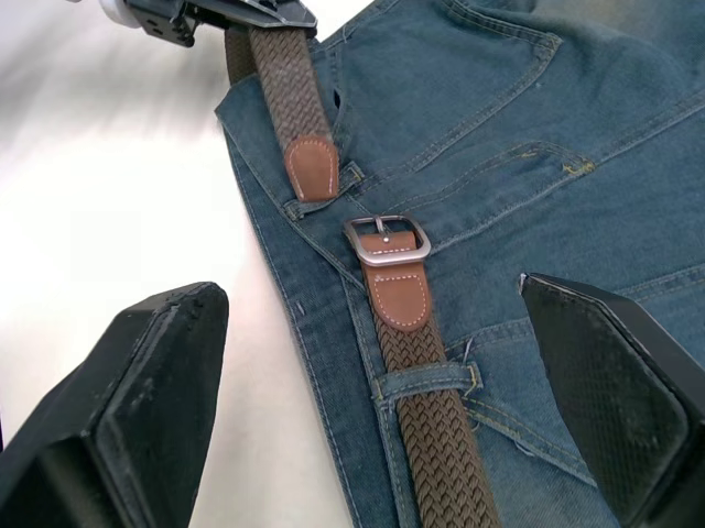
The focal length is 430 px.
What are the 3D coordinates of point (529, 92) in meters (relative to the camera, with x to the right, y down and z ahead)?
(0.128, -0.122, 0.308)

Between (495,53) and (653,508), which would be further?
(495,53)

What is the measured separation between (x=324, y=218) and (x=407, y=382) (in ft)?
0.337

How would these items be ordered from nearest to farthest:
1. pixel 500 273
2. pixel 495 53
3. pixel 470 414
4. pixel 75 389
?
pixel 75 389, pixel 470 414, pixel 500 273, pixel 495 53

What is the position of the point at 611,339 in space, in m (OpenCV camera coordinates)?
(0.042, 0.012, 0.068)

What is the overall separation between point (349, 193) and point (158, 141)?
0.432 ft

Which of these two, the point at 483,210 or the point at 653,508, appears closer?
the point at 653,508

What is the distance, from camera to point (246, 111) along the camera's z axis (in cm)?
26.8

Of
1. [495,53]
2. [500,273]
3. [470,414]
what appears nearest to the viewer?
[470,414]

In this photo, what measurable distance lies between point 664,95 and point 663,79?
0.59 inches

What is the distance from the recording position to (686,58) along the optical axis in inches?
12.17

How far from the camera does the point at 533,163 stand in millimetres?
273

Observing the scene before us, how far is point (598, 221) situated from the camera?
0.251m

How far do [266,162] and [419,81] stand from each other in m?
0.150

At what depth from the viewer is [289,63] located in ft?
0.791

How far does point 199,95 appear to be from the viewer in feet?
0.967

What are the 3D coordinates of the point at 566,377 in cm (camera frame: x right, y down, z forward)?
(4.1, 2.2, 8.2)

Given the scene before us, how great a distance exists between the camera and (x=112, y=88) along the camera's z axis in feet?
0.988

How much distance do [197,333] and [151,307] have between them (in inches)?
0.43

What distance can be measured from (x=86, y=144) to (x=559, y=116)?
1.042ft

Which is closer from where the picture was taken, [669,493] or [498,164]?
[669,493]

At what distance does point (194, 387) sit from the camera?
0.077m

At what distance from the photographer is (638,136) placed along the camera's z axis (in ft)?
0.911
